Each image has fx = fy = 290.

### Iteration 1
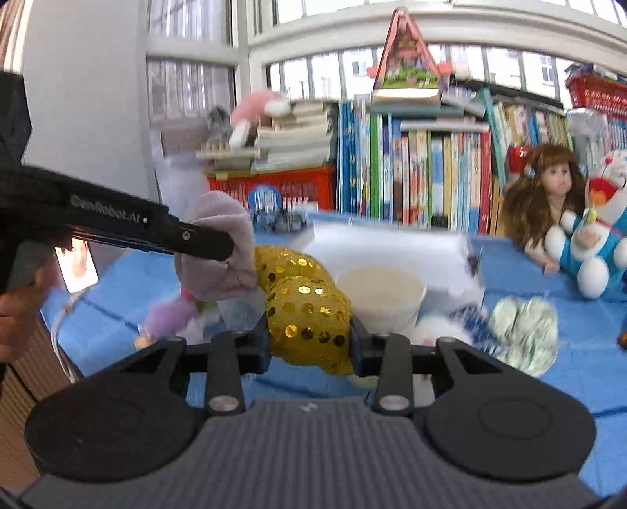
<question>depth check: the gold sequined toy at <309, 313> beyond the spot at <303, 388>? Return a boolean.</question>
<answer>False</answer>
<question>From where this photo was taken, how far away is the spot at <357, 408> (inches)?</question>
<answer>2.2 inches.</answer>

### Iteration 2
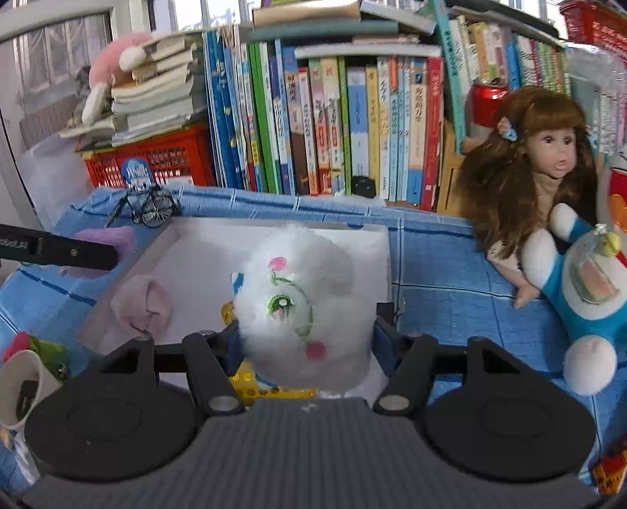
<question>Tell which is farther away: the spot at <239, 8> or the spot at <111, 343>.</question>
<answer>The spot at <239, 8>.</answer>
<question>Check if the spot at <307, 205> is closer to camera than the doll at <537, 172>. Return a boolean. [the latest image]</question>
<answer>False</answer>

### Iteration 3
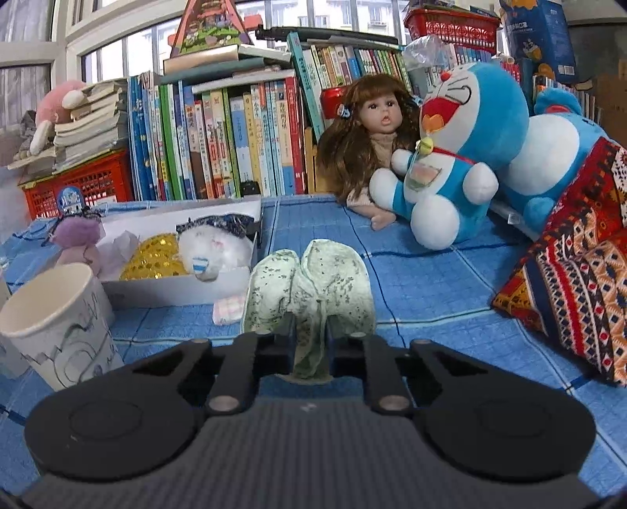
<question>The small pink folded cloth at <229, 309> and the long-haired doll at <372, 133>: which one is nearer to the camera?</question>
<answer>The small pink folded cloth.</answer>

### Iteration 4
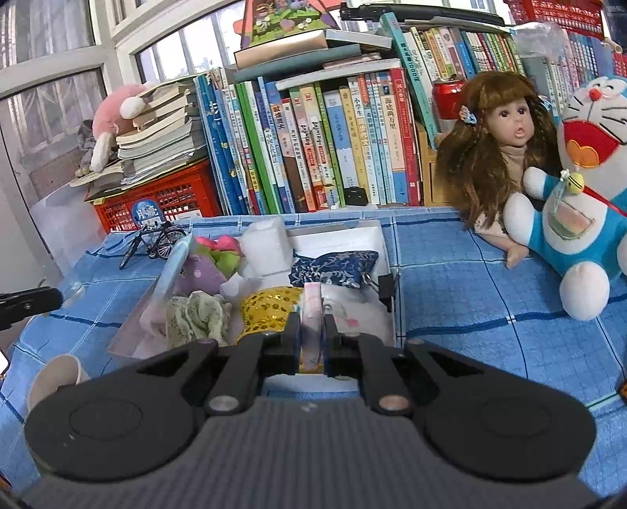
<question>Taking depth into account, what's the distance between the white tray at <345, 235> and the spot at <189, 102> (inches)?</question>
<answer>14.9 inches.</answer>
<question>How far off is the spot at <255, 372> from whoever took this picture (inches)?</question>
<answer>2.7 inches.</answer>
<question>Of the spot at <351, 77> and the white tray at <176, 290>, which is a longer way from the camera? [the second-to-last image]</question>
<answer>The spot at <351, 77>.</answer>
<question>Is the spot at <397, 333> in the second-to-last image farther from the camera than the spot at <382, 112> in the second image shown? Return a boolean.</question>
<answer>False</answer>
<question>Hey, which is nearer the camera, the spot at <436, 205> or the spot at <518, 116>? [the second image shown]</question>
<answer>The spot at <518, 116>.</answer>
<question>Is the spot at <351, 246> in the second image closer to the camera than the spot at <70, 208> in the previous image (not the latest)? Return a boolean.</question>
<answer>True</answer>
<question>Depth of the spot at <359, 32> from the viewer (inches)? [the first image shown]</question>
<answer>27.1 inches.</answer>
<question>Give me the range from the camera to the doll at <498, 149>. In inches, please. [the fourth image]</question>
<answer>11.9 inches.</answer>
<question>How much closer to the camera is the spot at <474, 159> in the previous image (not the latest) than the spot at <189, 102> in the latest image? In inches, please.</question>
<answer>7.3 inches.</answer>
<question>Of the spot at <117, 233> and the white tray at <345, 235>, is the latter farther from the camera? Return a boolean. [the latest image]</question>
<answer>False</answer>
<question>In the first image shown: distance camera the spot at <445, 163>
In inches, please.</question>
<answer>23.6 inches.</answer>
